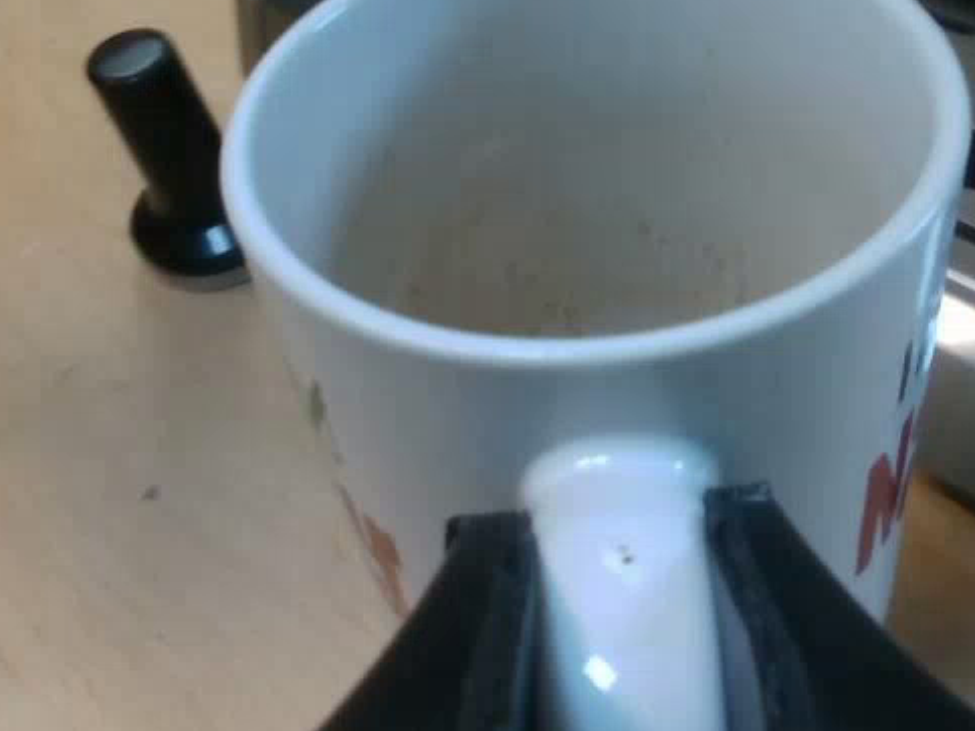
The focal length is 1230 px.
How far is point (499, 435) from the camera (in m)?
0.121
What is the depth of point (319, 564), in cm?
30.7
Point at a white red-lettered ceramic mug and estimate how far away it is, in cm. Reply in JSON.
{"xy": [655, 144], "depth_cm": 18.1}
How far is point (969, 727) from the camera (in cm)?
7.2
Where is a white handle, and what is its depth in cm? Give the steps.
Position in the image: (632, 693)
Edges: (544, 610), (712, 603)
Apparent size = sqrt((712 - 544)^2 + (610 - 603)^2) = 168 px
True size ≈ 1.4 cm
Depth = focal length * true size / apparent size = 1230 * 1.4 / 168 = 10.2 cm
